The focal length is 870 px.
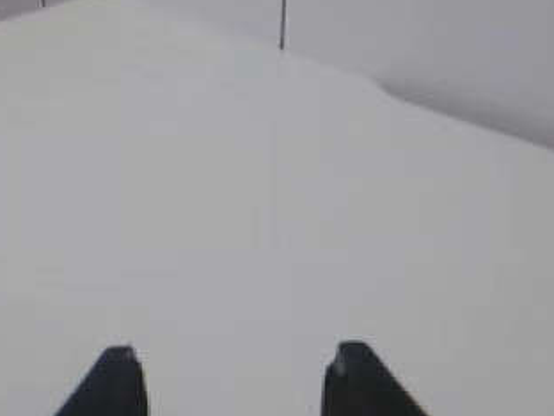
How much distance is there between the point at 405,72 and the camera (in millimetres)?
829

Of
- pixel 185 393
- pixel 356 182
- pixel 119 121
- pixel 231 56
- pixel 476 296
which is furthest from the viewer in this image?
pixel 231 56

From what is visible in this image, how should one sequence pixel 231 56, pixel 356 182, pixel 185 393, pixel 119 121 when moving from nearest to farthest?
pixel 185 393 → pixel 356 182 → pixel 119 121 → pixel 231 56

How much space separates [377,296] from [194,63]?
432mm

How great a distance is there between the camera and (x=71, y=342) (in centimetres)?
53.1

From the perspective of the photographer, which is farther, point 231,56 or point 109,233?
point 231,56

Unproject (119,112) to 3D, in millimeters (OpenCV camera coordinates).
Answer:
(-148, -90, 815)

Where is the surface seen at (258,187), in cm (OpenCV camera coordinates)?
(-1.5, -1.6, 69.8)

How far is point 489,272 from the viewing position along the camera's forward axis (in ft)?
1.979

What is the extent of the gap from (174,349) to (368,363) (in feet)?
1.420

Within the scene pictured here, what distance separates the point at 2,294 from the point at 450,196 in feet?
1.129

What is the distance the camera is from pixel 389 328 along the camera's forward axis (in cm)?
54.9

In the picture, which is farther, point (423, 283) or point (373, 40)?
point (373, 40)

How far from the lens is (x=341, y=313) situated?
560 millimetres

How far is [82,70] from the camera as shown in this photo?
903 mm

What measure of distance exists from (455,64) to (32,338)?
0.454 meters

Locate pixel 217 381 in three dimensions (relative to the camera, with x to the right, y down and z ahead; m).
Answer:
(-0.035, 0.100, 0.505)

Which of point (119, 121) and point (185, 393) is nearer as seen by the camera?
point (185, 393)

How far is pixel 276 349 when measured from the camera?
0.531 m

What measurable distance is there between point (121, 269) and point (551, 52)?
39.7cm

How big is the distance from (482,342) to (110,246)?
26.3cm

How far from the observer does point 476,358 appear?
52.8 cm

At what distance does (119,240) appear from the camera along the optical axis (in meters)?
0.627
